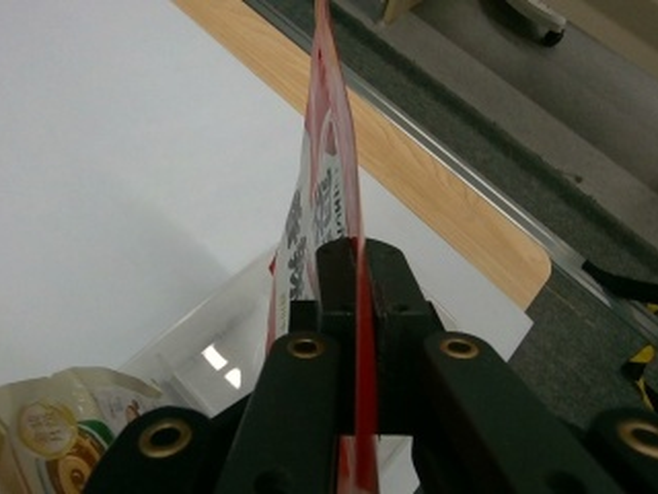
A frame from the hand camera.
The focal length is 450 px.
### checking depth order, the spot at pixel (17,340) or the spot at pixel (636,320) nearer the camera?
spot at pixel (17,340)

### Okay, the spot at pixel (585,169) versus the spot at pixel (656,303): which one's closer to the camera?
spot at pixel (656,303)

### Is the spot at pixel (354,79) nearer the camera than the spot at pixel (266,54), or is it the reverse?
spot at pixel (266,54)

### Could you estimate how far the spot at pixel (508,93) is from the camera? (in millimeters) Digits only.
1481

